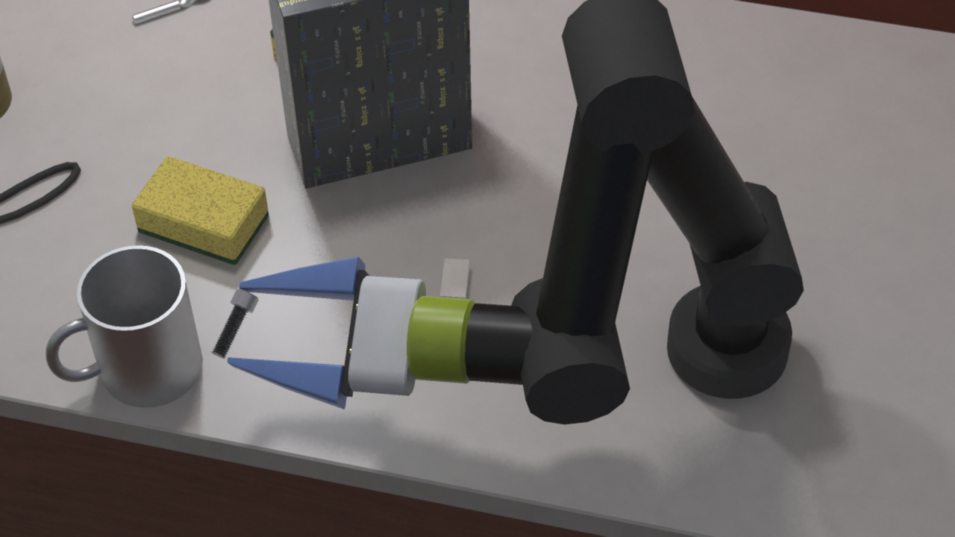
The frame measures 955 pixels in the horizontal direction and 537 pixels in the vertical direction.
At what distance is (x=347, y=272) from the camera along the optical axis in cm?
133.3

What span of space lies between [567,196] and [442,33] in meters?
0.31

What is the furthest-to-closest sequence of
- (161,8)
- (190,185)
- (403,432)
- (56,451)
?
1. (56,451)
2. (161,8)
3. (190,185)
4. (403,432)

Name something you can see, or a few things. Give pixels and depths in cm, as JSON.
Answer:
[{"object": "sponge", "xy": [201, 209], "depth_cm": 151.7}, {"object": "bolt", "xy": [236, 318], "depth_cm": 134.7}]

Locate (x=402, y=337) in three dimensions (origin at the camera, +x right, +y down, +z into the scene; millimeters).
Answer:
(-54, 50, 1307)

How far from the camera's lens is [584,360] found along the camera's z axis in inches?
49.04

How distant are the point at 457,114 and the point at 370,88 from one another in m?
0.09

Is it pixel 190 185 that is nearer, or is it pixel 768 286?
pixel 768 286

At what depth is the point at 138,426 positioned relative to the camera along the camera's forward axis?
1.43 metres

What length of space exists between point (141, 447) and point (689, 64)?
102.6 centimetres

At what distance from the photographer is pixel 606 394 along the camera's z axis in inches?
50.25

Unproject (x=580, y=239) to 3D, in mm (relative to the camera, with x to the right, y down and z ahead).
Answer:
(70, -20, 1226)

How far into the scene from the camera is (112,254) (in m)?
1.40

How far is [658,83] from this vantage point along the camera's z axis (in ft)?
3.77

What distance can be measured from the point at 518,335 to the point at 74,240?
0.47 m

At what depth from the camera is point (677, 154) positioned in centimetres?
122.5

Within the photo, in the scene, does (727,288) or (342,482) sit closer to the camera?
(727,288)

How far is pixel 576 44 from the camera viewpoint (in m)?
1.19
